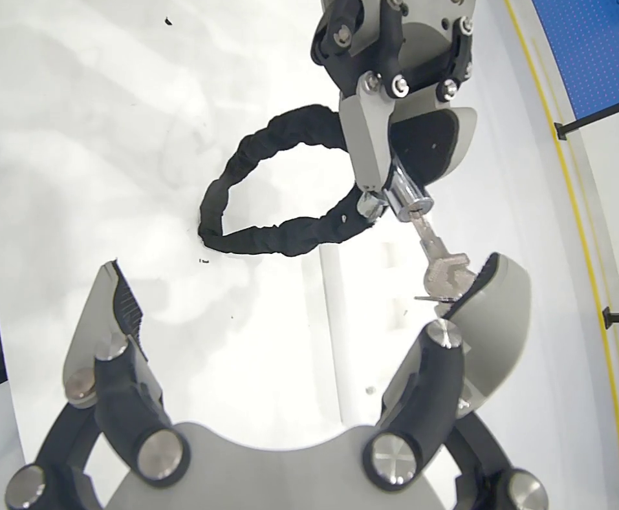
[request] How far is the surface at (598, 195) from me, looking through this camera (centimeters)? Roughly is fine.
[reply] 264
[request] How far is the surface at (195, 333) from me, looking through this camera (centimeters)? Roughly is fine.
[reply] 36
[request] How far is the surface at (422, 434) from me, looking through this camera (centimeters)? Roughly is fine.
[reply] 7
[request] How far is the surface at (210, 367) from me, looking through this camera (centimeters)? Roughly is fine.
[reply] 36
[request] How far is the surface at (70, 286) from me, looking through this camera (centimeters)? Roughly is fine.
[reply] 30
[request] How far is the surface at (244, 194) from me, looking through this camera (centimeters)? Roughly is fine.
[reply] 41
